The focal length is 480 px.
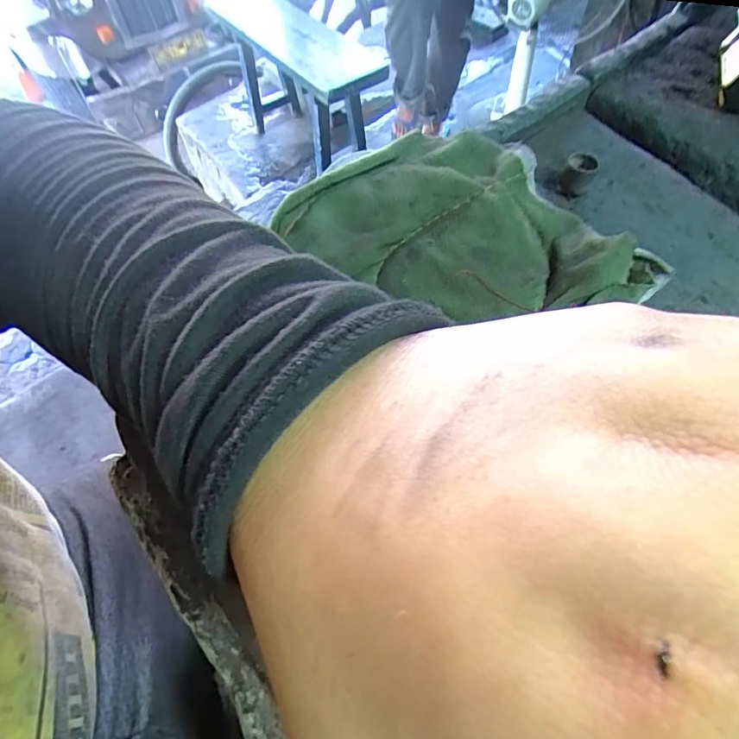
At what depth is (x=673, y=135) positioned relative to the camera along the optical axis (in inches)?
9.35

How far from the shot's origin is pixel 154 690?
0.318m

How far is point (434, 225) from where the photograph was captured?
204 millimetres

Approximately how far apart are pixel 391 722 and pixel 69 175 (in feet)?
0.559

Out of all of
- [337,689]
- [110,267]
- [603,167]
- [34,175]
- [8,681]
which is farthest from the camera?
[603,167]

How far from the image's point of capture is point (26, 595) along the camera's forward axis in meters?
0.210

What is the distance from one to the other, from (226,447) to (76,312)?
0.082m

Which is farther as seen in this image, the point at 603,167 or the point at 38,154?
the point at 603,167

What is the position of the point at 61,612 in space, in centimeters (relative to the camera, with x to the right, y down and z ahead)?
(-15.5, 12.2, 24.1)

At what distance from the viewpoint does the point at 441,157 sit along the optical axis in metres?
0.223

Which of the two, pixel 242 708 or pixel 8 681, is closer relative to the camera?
pixel 242 708

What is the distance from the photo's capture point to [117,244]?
4.95 inches

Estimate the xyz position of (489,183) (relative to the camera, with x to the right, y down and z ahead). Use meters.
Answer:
(0.052, -0.081, 0.209)

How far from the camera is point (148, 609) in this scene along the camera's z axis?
351 mm

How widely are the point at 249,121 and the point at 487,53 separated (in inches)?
42.75

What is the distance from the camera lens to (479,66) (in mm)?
2104

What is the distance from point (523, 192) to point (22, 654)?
290mm

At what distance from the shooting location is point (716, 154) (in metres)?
0.231

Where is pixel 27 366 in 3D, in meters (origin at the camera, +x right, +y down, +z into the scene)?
(-1.126, -0.010, 1.578)

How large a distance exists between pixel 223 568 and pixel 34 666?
185mm

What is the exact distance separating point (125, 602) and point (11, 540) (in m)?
0.153

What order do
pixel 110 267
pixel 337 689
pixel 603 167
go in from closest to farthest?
pixel 337 689 < pixel 110 267 < pixel 603 167

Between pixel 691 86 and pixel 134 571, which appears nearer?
pixel 691 86
